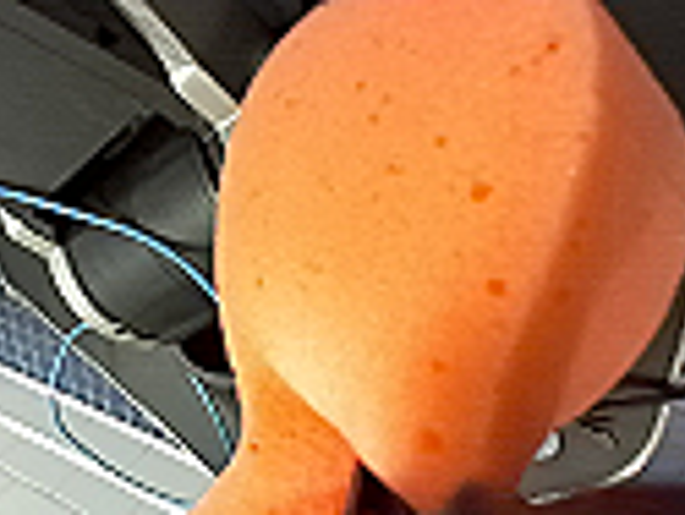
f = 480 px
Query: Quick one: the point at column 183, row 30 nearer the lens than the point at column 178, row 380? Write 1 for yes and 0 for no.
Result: 1
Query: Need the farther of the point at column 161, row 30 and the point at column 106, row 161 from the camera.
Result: Probably the point at column 106, row 161.
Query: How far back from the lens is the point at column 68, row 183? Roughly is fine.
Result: Roughly 24 cm.
